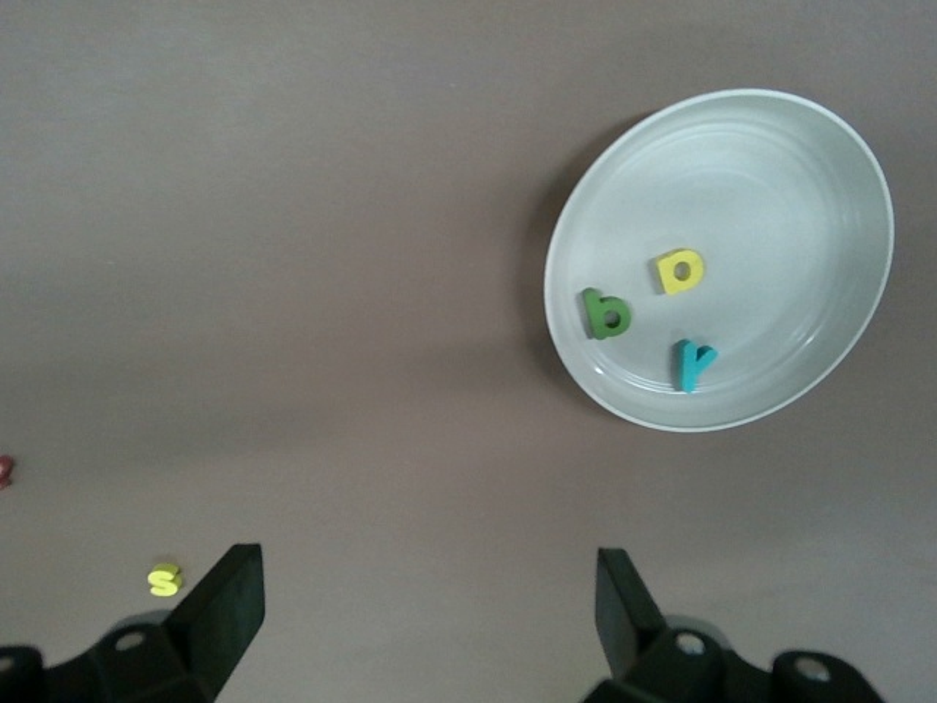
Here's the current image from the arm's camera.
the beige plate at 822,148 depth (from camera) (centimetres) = 30
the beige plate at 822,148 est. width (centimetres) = 20
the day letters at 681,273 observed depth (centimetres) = 34
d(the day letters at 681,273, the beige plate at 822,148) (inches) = 4
